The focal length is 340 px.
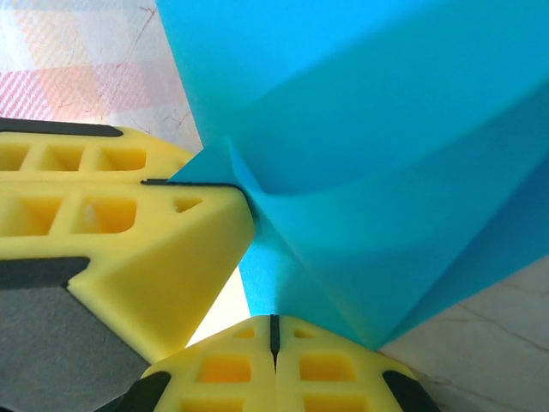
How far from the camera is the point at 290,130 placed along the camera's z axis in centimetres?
6.4

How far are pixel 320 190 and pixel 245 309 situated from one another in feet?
0.20

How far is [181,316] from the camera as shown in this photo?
0.07 meters

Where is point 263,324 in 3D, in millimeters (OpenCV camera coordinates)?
(-2, 29, 83)

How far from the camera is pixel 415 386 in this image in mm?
57

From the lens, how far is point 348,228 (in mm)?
59

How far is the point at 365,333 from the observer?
69 millimetres

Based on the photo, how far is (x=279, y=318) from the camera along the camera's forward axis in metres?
0.09

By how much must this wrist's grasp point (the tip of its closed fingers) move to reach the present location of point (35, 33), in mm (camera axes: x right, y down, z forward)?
(-134, -132, 95)

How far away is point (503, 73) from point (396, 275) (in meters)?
0.03

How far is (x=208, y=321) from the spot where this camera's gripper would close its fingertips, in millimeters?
52

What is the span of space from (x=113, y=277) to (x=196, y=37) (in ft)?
0.17

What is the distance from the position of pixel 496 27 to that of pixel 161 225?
57 mm

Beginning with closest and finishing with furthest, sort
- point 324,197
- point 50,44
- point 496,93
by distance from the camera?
point 496,93, point 324,197, point 50,44

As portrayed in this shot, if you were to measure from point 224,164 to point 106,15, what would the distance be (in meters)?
0.08

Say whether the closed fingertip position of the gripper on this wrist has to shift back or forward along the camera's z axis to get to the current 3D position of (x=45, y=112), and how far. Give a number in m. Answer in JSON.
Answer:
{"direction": "forward", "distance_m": 0.149}

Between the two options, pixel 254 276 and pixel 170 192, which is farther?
pixel 254 276

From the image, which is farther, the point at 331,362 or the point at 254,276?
the point at 254,276

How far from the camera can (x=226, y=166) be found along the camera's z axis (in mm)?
74

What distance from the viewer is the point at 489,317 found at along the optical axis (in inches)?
1.95

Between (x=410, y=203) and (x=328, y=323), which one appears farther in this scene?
(x=328, y=323)

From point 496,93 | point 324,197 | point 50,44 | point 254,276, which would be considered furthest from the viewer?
point 50,44

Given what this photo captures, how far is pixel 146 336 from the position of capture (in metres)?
0.06

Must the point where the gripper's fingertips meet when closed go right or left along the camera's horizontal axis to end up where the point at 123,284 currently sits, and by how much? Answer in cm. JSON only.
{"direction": "left", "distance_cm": 2.6}

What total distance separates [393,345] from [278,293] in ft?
0.10

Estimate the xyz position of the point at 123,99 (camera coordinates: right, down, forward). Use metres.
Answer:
(-0.055, -0.040, 0.125)

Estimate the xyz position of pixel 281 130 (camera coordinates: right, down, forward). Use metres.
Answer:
(0.002, -0.015, 0.066)
